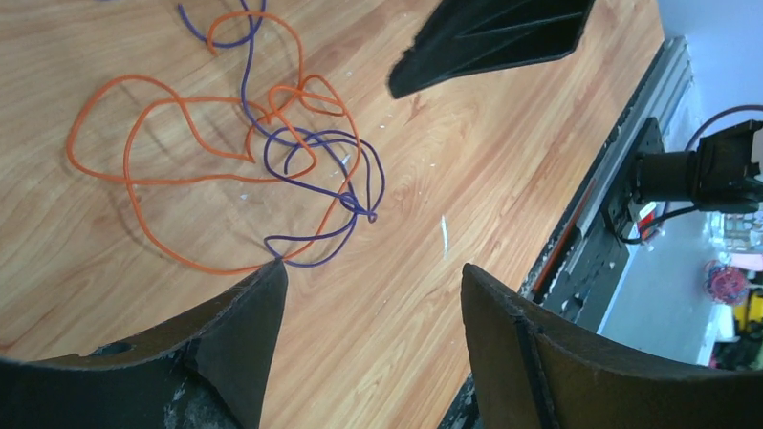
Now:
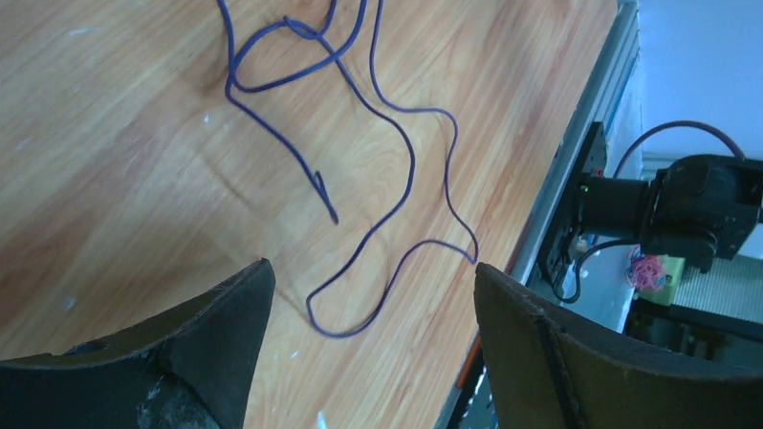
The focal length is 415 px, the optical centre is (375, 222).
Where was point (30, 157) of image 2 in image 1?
[348, 6]
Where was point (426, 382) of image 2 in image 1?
[510, 250]
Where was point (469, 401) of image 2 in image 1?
[544, 296]
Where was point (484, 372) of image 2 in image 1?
[556, 278]
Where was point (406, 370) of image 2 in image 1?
[497, 228]
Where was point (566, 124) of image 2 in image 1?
[620, 110]
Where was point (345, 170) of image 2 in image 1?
hidden
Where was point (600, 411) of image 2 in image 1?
on the gripper
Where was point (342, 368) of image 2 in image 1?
[457, 194]
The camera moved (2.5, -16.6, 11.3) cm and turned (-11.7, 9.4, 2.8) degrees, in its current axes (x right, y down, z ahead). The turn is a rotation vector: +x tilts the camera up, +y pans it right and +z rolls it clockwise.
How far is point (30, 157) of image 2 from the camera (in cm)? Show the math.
Match in image 1: (348, 6)
Lens distortion: small
Corrected for the turn = (348, 6) rotated by (11.7, -9.4, -2.8) degrees = (254, -122)
Shift in y = -122 − 157 = -279 px
Pixels from centre = -122 − 222 = -344 px
Depth = (focal length × move down − pixels from centre × move ahead) ÷ shift = (415 × (-16.6) − (-344) × 11.3) ÷ (-279) = (-6889 − (-3887.2)) ÷ (-279) = -3001.8 ÷ (-279) = 10.8 cm
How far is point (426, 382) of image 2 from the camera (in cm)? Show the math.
Match in image 1: (510, 250)
Lens distortion: small
Corrected for the turn = (510, 250) rotated by (11.7, -9.4, -2.8) degrees = (438, 160)
Shift in y = 160 − 382 = -222 px
Pixels from centre = 160 − 222 = -62 px
Depth = (focal length × move down − pixels from centre × move ahead) ÷ shift = (415 × (-16.6) − (-62) × 11.3) ÷ (-222) = (-6889 − (-700.6)) ÷ (-222) = -6188.4 ÷ (-222) = 27.9 cm
